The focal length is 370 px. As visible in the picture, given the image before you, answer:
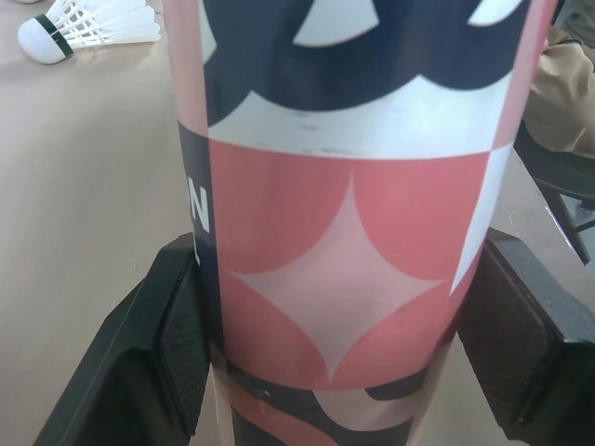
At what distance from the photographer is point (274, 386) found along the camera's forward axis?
0.07 m

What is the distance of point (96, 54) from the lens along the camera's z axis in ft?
0.82

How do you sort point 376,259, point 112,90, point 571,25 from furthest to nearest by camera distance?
point 571,25, point 112,90, point 376,259

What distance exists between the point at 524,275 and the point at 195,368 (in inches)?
2.48

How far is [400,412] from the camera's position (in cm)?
7.0

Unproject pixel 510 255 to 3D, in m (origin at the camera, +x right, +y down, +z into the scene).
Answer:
(0.040, 0.007, 0.068)

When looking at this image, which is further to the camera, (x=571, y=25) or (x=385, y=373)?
(x=571, y=25)

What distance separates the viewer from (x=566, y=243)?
182 millimetres

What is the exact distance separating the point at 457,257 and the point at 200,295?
0.05 meters

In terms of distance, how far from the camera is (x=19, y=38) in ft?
0.76

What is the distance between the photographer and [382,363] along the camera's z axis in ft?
0.21

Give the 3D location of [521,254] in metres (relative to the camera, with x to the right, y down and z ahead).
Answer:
(0.042, 0.007, 0.069)

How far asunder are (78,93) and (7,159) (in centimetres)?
6.4

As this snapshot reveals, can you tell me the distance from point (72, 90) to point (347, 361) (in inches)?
9.54

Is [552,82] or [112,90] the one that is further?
[552,82]

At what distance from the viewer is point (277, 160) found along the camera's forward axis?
52mm

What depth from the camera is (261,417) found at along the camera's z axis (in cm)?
7.0

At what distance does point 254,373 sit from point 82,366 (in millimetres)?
28

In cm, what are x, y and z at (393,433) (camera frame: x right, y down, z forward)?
(1.9, 4.3, 7.2)

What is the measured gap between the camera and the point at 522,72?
5.5 cm

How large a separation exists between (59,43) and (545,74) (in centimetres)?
83.4

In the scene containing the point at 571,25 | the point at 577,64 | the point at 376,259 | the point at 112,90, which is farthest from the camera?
the point at 571,25

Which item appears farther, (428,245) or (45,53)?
(45,53)
